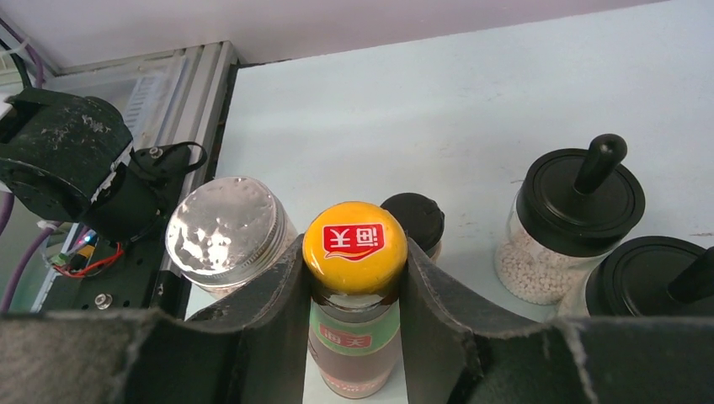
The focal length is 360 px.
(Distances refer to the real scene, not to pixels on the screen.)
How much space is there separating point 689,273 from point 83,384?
0.667ft

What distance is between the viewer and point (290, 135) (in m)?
0.415

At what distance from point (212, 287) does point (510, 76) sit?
1.285 ft

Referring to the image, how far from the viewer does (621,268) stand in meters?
0.177

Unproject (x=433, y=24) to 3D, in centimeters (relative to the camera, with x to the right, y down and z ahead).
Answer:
(10.9, -26.3, 53.6)

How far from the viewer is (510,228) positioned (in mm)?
249

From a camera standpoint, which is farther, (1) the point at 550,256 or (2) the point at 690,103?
(2) the point at 690,103

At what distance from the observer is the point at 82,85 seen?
1.761 feet

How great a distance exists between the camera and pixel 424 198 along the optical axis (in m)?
0.220

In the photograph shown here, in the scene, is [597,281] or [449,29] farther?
[449,29]

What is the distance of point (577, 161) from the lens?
0.209 metres

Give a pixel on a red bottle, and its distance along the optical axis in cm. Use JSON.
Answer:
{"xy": [354, 341], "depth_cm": 13.7}

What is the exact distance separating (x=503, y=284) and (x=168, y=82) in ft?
1.627

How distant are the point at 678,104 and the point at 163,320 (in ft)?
1.576

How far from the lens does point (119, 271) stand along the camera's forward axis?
1.099ft

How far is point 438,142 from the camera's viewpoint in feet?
1.238

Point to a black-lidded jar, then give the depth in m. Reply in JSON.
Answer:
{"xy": [577, 219], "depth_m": 0.194}

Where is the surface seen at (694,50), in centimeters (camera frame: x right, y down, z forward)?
(36.9, -16.8, 39.7)

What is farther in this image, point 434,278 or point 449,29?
point 449,29

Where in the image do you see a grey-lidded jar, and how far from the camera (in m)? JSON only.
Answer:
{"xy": [222, 227], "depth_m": 0.173}
